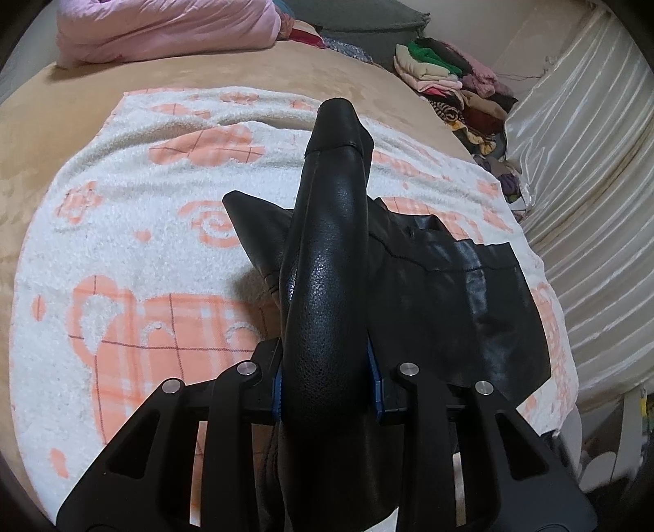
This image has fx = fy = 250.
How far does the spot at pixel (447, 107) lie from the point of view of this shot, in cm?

approx. 125.7 cm

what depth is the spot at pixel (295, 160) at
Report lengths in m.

approx. 0.316 m

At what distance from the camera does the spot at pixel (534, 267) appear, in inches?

approx. 20.2 in

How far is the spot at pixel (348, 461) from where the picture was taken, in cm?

approx. 7.0 cm

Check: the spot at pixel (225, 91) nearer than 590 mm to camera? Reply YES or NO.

YES

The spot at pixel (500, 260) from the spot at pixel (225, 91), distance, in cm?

approx. 54.0 cm

